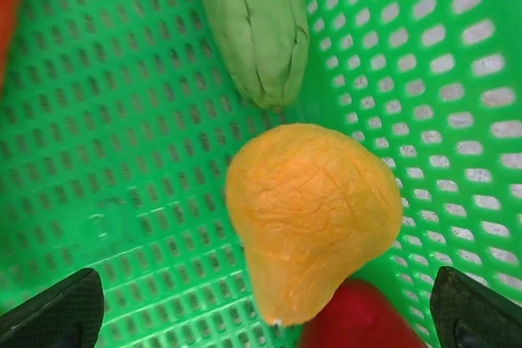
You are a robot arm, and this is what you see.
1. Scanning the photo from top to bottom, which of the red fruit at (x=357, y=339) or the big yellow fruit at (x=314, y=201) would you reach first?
the big yellow fruit
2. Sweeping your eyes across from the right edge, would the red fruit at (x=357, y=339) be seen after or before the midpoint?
before
